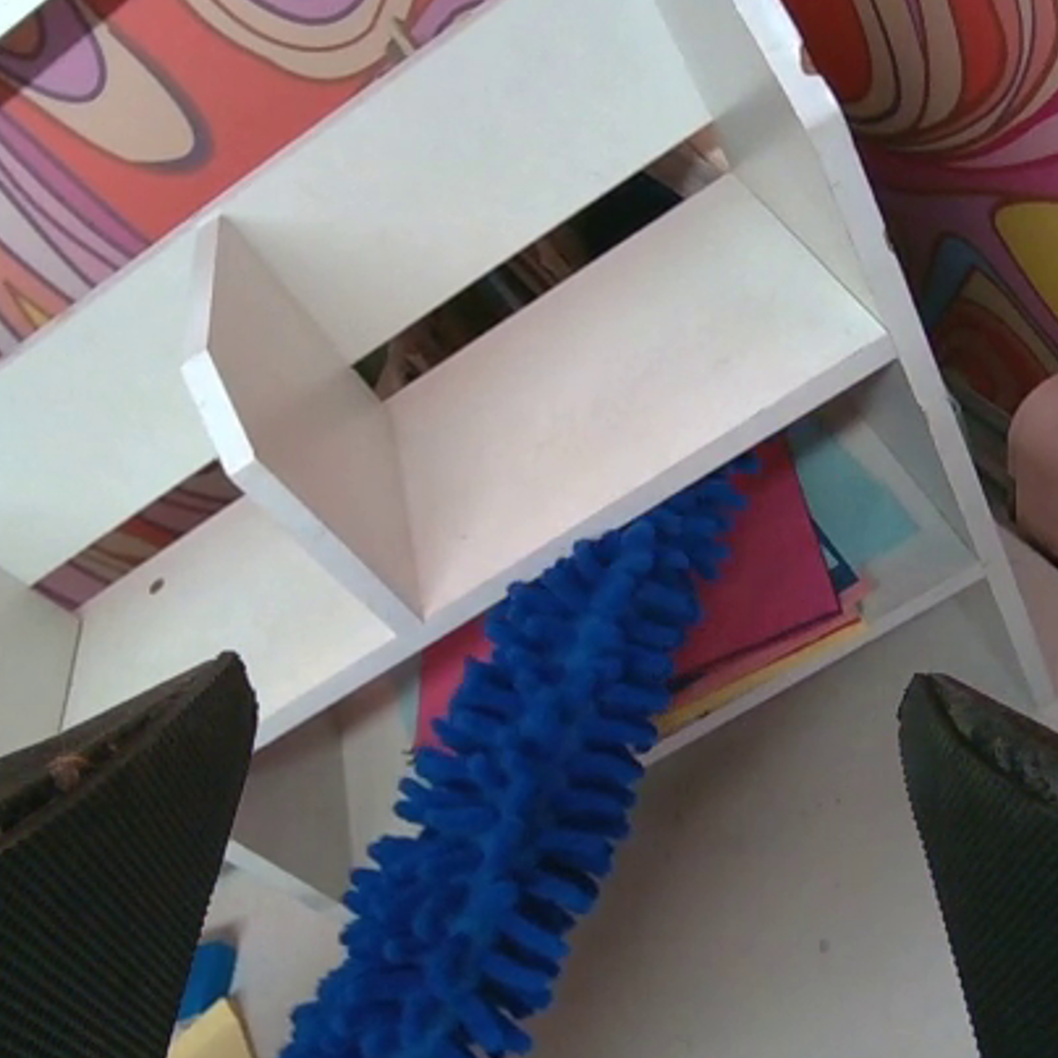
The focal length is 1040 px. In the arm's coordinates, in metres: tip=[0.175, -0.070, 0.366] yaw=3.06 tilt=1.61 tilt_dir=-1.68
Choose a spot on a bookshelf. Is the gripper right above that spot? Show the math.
Bookshelf: pixel (388, 517)
Where the gripper would land: below the image
Offset right in the image ≈ -0.136 m
Offset up in the image ≈ 0.184 m
Image right, in the arm's axes = (cos(yaw), sin(yaw)) = (cos(3.06), sin(3.06)) = (-0.997, 0.082)
Image up, in the arm's axes = (-sin(yaw), cos(yaw)) = (-0.082, -0.997)
Move = offset right * image right + offset up * image up = -0.136 * (-0.997, 0.082) + 0.184 * (-0.082, -0.997) = (0.121, -0.195) m
New position = tip + move = (0.175, -0.070) + (0.121, -0.195) = (0.296, -0.265) m
Distance to move = sqrt(0.121^2 + (-0.195)^2) = 0.229 m
Lined up (within 0.02 m)? 0.229 >= 0.02, so no
